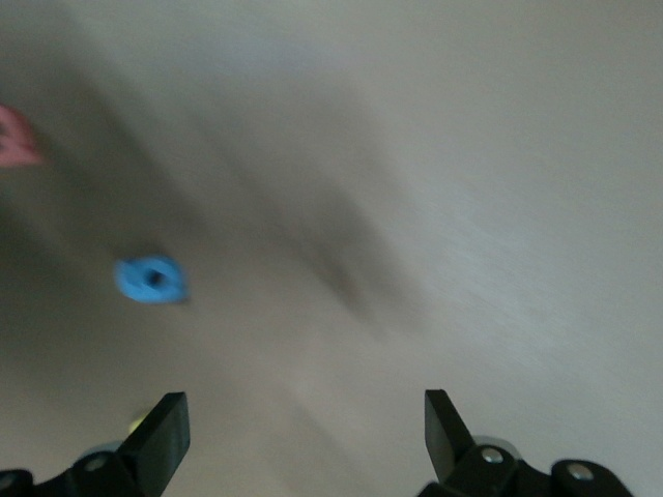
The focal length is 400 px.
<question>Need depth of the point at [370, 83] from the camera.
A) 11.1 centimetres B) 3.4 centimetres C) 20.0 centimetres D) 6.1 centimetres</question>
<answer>C</answer>
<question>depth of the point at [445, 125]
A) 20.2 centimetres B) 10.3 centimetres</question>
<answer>A</answer>
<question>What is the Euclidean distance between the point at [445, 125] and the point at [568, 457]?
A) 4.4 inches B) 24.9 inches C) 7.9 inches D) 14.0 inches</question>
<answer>C</answer>
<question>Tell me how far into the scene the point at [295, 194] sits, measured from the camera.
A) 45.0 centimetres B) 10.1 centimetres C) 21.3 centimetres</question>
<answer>C</answer>
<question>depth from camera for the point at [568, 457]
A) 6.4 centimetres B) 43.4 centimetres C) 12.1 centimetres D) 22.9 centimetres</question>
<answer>D</answer>
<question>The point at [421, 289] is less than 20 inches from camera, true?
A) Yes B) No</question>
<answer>A</answer>
